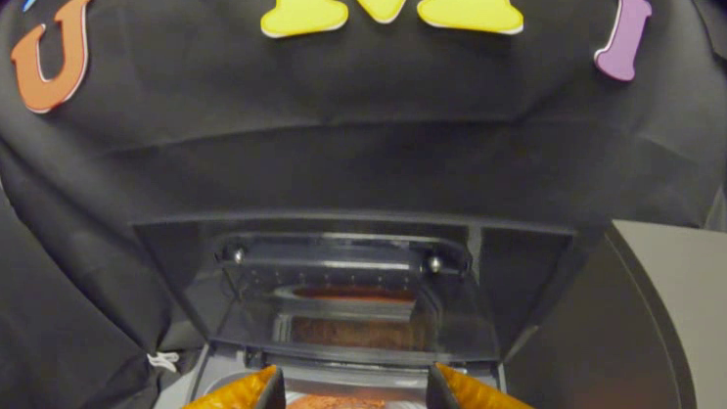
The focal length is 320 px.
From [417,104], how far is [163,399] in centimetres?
140.4

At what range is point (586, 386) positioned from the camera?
17.5 centimetres

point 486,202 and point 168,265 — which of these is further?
point 486,202

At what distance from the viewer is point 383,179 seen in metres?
0.548

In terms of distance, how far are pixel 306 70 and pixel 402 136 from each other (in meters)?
0.192

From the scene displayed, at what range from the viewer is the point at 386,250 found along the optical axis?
215 mm

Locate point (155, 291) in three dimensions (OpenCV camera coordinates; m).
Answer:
(-0.648, 0.280, 0.782)

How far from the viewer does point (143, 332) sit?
2.771 feet

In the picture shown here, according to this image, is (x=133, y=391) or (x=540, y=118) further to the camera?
(x=133, y=391)

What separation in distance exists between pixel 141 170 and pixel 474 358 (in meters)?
0.664

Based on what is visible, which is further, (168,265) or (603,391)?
(168,265)

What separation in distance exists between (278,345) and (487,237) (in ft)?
0.793

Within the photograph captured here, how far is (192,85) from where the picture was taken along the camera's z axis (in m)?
0.419

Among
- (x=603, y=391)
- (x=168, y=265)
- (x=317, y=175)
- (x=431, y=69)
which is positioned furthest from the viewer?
(x=317, y=175)

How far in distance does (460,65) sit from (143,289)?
1.028 meters

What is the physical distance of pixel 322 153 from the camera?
1.685 ft

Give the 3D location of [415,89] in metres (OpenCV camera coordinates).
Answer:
(0.077, -0.202, 0.443)

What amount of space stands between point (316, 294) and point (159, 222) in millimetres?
144

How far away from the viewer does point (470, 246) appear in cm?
20.6

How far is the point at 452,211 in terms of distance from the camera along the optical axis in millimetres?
594

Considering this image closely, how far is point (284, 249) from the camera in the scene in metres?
0.219

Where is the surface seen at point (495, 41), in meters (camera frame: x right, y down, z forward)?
(0.194, -0.292, 0.382)

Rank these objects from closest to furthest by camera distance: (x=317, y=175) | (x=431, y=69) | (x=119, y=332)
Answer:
(x=431, y=69)
(x=317, y=175)
(x=119, y=332)
